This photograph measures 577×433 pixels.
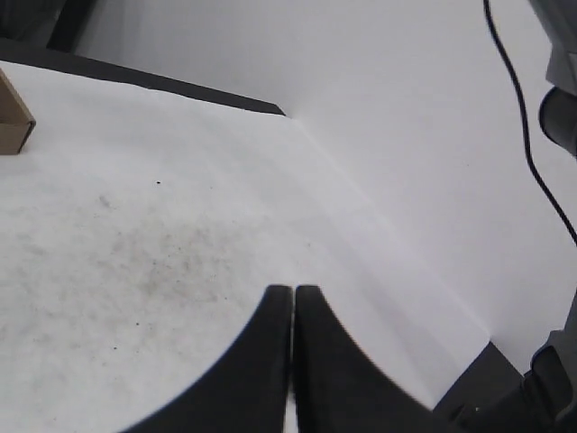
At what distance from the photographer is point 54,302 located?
0.340 meters

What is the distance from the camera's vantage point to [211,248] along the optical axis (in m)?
0.497

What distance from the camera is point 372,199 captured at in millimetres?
852

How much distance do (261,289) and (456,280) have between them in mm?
426

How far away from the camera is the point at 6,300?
0.320m

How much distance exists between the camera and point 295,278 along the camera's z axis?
549 millimetres

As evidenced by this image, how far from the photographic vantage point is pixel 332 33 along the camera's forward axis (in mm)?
862

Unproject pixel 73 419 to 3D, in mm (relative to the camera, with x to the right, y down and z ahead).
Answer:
(-138, 142, 288)

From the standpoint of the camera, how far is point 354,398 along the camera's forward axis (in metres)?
0.067

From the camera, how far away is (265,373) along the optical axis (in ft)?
0.245

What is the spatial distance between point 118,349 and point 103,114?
33.6 cm

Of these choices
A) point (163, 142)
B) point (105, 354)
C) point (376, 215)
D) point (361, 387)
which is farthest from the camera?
point (376, 215)

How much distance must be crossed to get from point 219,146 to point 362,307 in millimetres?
322

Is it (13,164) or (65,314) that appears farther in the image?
(13,164)

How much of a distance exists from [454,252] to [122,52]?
1.090 meters

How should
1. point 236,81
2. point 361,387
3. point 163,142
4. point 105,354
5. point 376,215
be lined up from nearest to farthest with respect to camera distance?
point 361,387 < point 105,354 < point 163,142 < point 376,215 < point 236,81

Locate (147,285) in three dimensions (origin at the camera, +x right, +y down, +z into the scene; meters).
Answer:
(-0.128, 0.080, 0.404)

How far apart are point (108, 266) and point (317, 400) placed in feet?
1.207

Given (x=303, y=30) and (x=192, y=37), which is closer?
(x=303, y=30)

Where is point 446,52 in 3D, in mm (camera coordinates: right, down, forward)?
(256, -235, 730)

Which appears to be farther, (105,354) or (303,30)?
(303,30)

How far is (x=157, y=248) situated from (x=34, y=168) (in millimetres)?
138

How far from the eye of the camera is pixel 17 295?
32.7cm
